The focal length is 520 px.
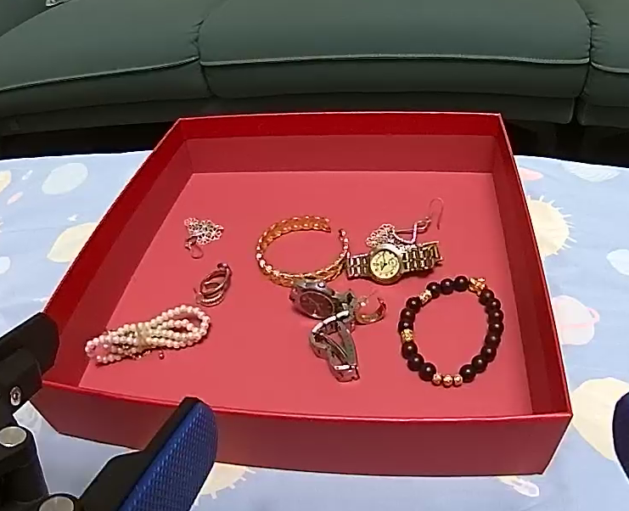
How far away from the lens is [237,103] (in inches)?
38.34

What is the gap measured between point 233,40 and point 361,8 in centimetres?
23.6

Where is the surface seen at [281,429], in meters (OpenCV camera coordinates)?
(-0.014, 0.064, 0.187)

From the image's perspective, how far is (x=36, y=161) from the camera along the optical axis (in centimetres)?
48.3

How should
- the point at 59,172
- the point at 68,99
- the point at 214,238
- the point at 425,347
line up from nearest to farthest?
the point at 425,347 → the point at 214,238 → the point at 59,172 → the point at 68,99

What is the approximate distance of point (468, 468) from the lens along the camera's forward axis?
191 millimetres

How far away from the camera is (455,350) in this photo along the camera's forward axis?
250mm

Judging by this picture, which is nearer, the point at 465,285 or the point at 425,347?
the point at 425,347

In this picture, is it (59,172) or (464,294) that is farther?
(59,172)

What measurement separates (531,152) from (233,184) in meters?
0.862

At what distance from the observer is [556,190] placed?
338mm

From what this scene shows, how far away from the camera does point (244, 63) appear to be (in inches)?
35.05

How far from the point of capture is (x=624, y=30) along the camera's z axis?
0.721m

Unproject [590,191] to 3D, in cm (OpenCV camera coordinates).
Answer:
(19.5, -4.6, 33.4)

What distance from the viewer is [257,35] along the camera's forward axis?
2.857 feet

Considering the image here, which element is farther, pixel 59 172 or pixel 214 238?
pixel 59 172

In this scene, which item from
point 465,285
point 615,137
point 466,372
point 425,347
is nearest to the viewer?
point 466,372

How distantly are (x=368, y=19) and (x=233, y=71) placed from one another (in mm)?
262

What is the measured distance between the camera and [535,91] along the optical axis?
81.7cm

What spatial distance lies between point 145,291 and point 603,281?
0.275m

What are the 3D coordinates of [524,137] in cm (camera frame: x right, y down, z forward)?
(46.5, -26.7, 108.6)

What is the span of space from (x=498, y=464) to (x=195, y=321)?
0.576ft

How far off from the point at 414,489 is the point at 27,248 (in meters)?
0.333
